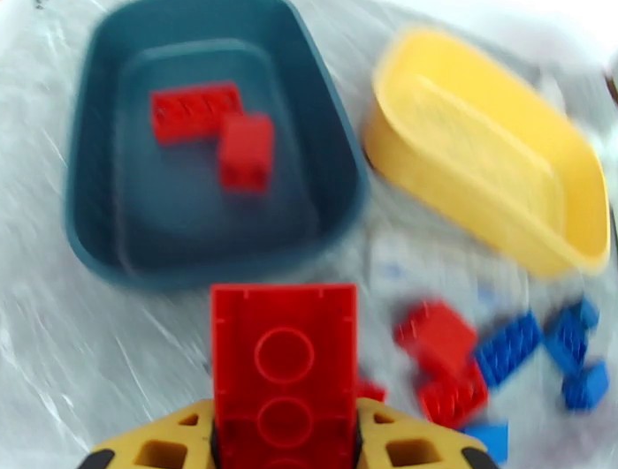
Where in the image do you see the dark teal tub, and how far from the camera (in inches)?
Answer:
(87, 176), 7.4 inches
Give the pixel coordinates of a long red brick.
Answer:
(285, 344)
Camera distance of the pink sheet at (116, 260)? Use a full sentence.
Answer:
There isn't a pink sheet in this view.
